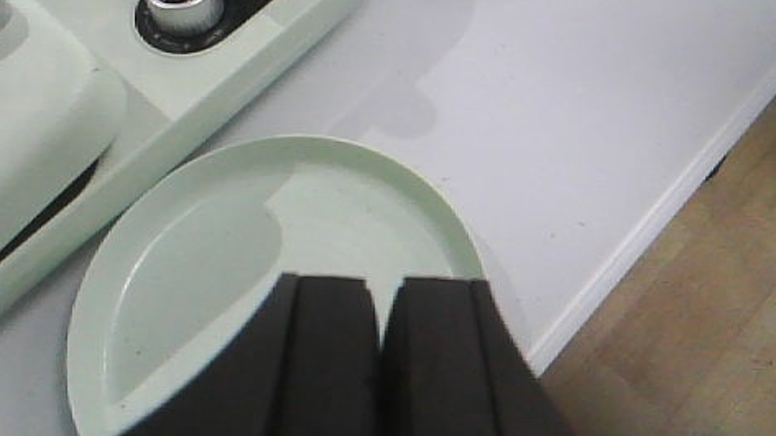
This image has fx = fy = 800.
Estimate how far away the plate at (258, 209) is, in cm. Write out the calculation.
True span ≈ 17.3 cm
Opposite edges: (67, 335), (426, 184)
Apparent span = √((426 - 67)² + (335 - 184)²) = 389 px
Depth = focal length · true span / apparent span = 800 · 17.3 / 389 = 35.6 cm
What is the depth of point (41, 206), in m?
0.321
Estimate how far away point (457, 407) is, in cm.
8.5
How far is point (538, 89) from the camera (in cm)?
42.8
